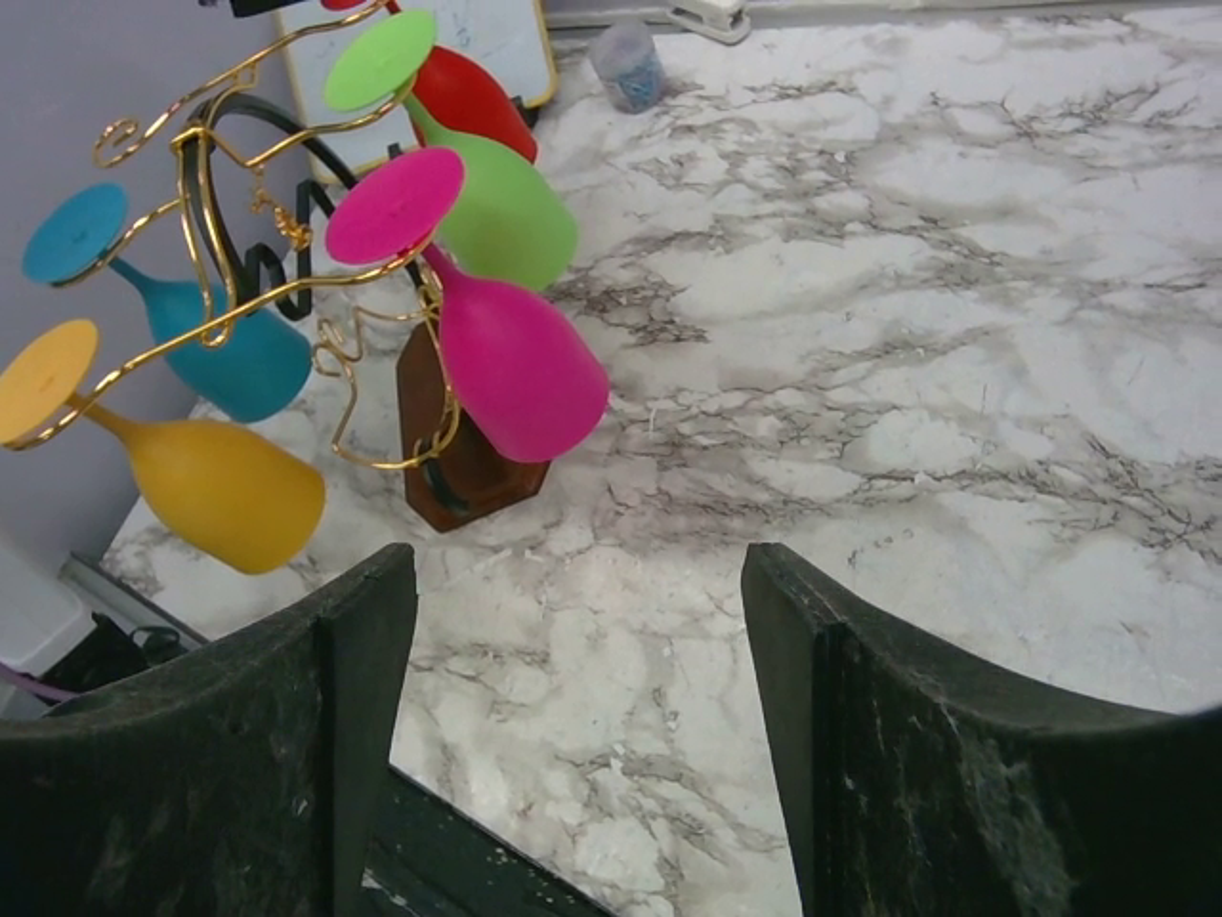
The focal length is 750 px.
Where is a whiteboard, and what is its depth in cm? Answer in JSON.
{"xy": [503, 33], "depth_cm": 73.7}
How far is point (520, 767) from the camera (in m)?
0.50
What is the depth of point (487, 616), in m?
0.55
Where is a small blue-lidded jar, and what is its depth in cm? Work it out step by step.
Position in the image: (625, 62)
Endpoints: (602, 81), (655, 54)
Apparent size = sqrt((655 - 602)**2 + (81 - 54)**2) = 59 px
Physical size ~ 5.2 cm
Distance = focal length * physical size / apparent size = 750 * 5.2 / 59 = 66.1 cm
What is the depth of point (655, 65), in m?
0.68
